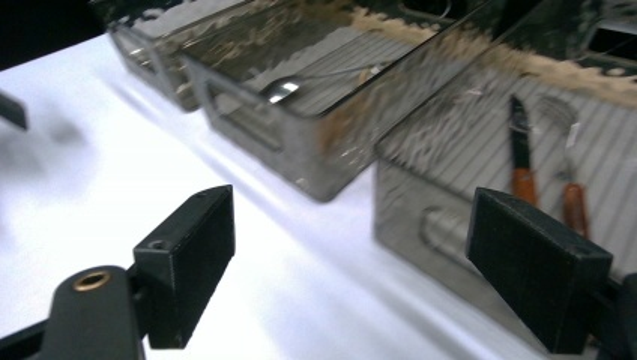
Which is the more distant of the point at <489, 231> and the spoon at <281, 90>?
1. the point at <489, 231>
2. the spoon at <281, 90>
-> 2.
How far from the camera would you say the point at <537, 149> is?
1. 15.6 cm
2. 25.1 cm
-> 2.
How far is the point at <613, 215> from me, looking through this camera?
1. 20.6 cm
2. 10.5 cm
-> 1.
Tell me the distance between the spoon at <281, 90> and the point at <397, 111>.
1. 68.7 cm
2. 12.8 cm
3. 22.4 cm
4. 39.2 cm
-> 2.
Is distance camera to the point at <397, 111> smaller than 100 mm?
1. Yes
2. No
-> 2.
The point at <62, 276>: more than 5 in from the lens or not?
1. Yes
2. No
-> 1.
